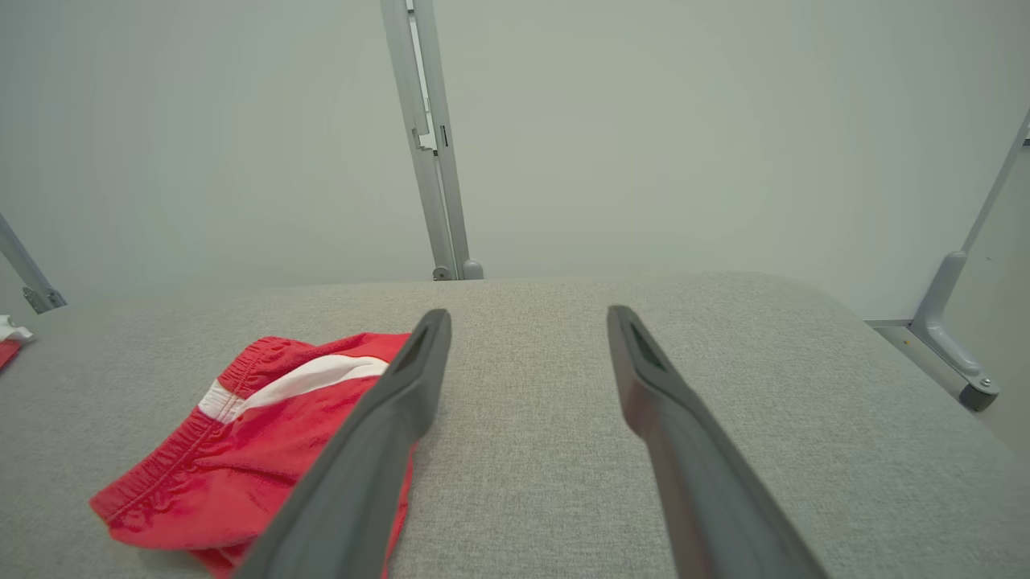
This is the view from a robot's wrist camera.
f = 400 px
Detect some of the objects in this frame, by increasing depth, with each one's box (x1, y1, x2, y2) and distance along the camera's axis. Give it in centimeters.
red shorts: [90, 334, 408, 578], 21.2 cm
gray metal stand: [381, 0, 484, 281], 61.1 cm

